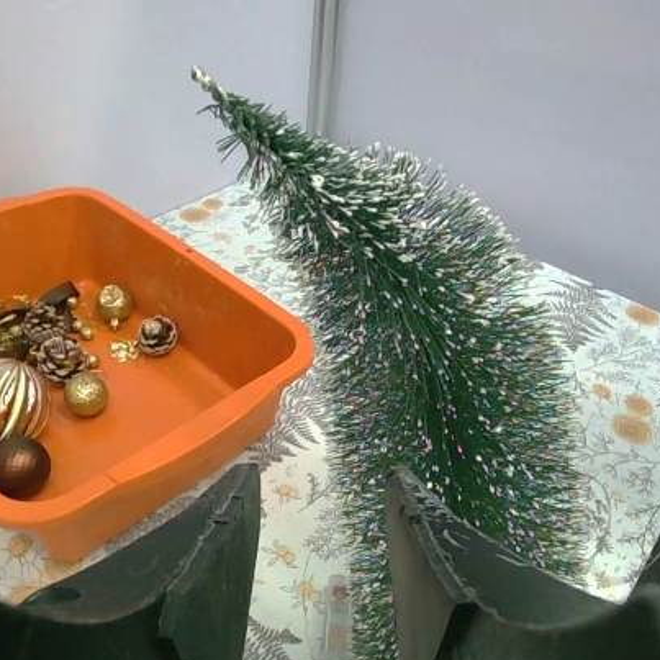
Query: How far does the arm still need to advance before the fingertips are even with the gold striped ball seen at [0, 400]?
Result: 243 mm
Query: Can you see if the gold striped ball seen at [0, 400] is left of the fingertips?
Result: yes
